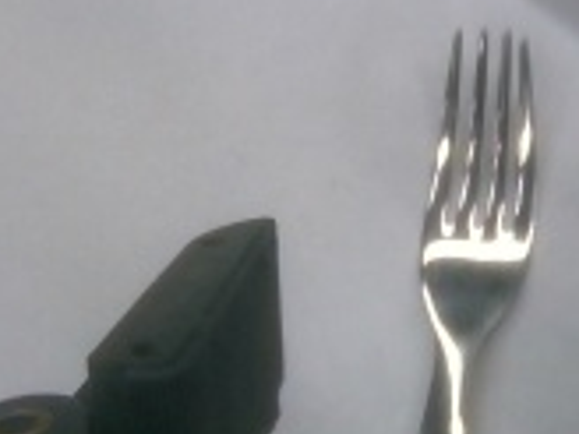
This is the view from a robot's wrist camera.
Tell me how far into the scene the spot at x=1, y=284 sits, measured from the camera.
202 millimeters
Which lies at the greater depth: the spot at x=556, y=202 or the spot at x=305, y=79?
the spot at x=305, y=79
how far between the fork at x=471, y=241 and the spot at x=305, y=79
58 millimeters
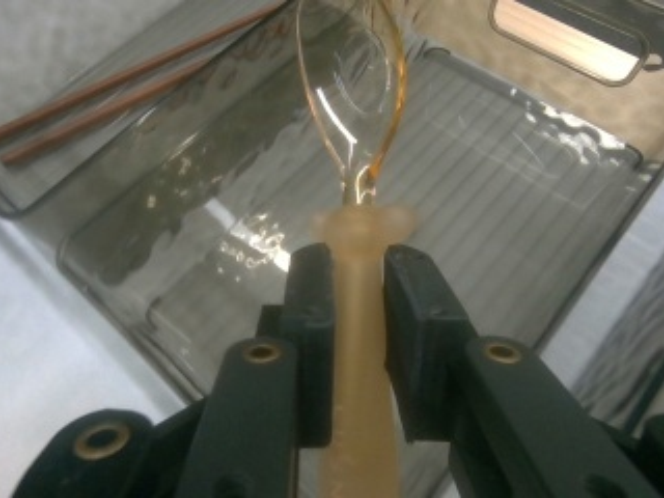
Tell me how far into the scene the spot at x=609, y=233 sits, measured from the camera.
242 millimeters
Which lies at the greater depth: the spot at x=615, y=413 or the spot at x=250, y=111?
the spot at x=250, y=111
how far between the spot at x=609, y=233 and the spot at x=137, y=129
241 millimeters
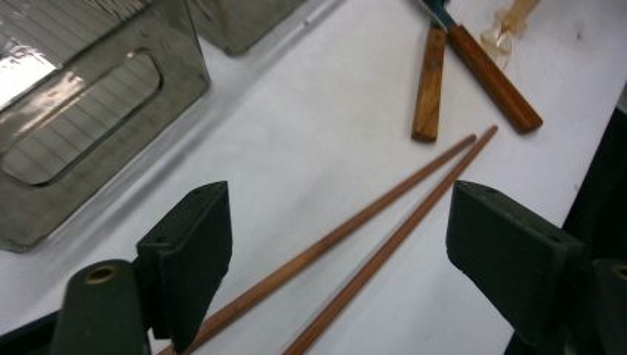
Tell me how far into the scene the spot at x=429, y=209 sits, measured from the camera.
194 millimeters
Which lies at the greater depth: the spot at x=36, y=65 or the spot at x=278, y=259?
the spot at x=36, y=65
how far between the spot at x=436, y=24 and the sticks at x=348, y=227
182 millimeters
